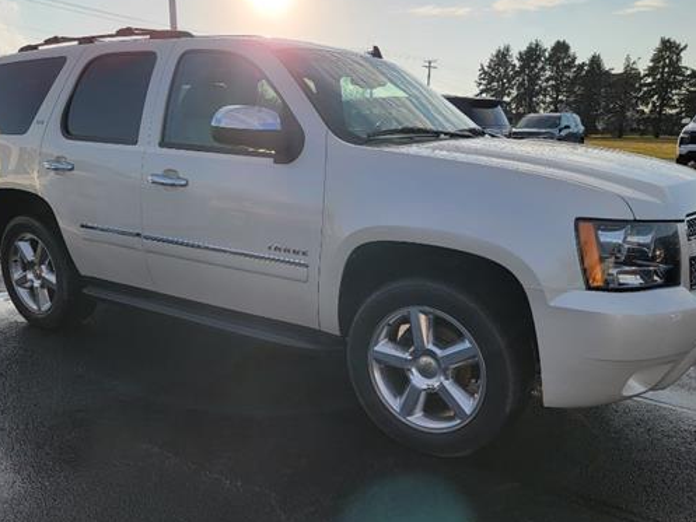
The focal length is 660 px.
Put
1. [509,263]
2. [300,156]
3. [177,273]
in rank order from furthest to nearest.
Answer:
1. [177,273]
2. [300,156]
3. [509,263]

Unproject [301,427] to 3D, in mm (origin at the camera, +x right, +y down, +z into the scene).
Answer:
(-241, 868, 3428)

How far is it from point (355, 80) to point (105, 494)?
2.50 m

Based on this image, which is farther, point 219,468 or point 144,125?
point 144,125

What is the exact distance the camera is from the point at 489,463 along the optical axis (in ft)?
10.0

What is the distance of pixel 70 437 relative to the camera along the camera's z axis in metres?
3.35

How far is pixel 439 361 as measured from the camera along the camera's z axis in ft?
9.95

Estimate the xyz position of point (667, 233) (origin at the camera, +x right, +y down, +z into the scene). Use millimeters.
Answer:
(1292, -113, 2685)

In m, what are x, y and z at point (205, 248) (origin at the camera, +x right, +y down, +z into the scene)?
(-0.80, -0.07, 3.70)

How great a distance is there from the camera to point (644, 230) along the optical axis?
2.65 m

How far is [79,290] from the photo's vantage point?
476 cm

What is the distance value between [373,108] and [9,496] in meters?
2.59

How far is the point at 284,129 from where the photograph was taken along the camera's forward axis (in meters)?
3.31

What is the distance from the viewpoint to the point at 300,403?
3708 mm

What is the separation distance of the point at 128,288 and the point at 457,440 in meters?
2.49

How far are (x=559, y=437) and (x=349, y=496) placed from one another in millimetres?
1170

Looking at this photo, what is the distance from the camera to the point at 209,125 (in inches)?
149

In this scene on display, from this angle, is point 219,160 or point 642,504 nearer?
point 642,504

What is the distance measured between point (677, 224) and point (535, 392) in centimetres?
155

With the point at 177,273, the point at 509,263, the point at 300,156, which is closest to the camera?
the point at 509,263

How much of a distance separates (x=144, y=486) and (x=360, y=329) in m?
1.20

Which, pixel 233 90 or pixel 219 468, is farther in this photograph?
pixel 233 90

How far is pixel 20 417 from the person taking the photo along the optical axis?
3.58m
